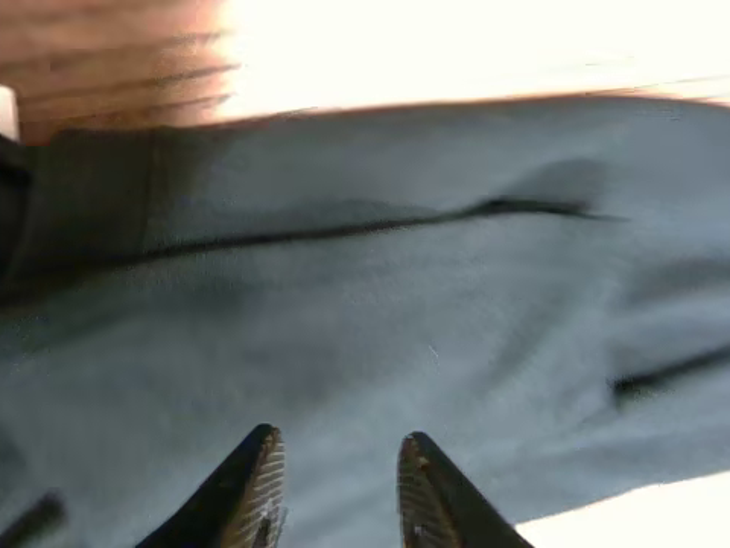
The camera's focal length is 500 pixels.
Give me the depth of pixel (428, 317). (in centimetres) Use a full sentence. The distance from the camera to pixel (428, 317) is 15.1 cm.
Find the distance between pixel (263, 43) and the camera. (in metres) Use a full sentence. The range from the camera to pixel (263, 43) is 0.108 m.
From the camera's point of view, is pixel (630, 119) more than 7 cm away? Yes.
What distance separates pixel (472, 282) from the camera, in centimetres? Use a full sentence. The camera sees pixel (472, 282) at a depth of 15.1 cm.
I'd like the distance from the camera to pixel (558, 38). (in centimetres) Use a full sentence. The distance from the camera to pixel (558, 38) is 12.8 cm.
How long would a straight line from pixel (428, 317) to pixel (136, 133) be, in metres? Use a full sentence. Pixel (136, 133) lies at a distance from pixel (428, 317) of about 0.094 m.
